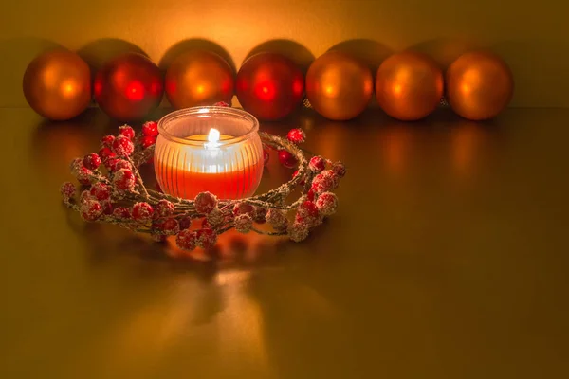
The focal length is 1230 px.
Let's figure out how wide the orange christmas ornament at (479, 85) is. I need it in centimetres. 6.2cm
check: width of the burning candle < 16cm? yes
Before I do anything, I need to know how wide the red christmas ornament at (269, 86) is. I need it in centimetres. 5.9cm
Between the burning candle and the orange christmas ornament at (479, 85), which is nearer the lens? the burning candle
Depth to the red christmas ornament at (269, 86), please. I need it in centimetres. 110.1cm
